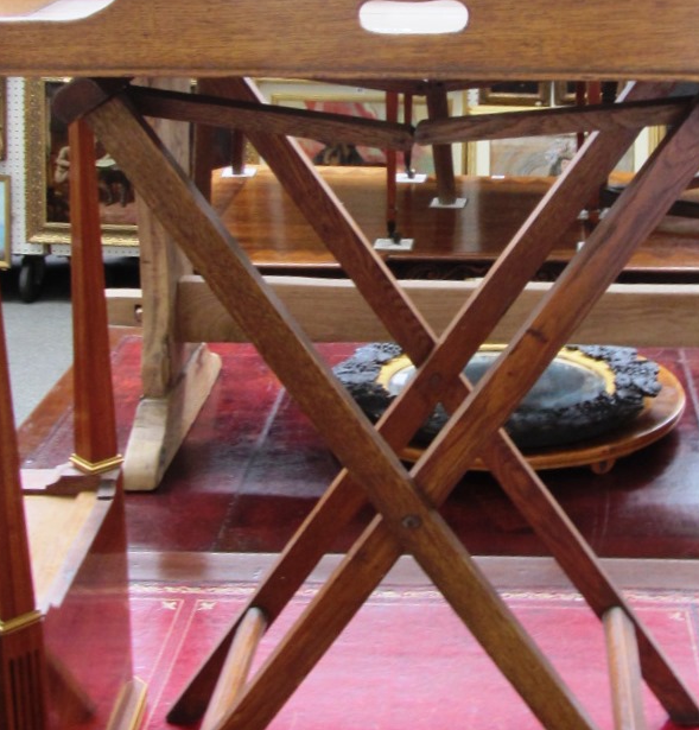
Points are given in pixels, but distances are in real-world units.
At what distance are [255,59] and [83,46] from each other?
16 cm

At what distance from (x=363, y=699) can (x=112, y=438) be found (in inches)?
21.3

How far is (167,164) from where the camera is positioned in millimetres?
1654

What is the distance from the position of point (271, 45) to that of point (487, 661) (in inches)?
48.7

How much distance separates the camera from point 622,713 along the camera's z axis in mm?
1946

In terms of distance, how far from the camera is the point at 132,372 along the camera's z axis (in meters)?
3.87

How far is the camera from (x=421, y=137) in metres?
1.67

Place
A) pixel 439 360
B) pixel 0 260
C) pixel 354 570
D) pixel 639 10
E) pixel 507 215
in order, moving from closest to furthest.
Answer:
1. pixel 639 10
2. pixel 354 570
3. pixel 439 360
4. pixel 507 215
5. pixel 0 260

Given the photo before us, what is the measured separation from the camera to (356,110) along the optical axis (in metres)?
5.48

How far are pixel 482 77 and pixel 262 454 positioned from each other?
1974 mm

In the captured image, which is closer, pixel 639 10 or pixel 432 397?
pixel 639 10

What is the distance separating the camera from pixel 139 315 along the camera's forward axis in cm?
371

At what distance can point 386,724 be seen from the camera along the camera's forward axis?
2231mm

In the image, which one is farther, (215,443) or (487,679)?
(215,443)

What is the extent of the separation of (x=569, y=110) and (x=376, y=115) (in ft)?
12.0

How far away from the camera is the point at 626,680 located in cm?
200

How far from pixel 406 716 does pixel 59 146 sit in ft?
11.5

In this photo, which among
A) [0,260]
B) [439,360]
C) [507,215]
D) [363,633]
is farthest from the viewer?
[0,260]

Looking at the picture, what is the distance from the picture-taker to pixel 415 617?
2.55 m

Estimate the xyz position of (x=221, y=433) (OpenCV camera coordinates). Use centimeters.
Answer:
(-29, 15, 350)

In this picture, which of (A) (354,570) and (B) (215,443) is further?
(B) (215,443)

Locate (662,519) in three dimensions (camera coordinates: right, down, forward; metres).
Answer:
(0.61, 0.30, 3.00)

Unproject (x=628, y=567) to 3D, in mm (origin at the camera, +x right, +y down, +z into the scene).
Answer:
(490, 357, 2714)
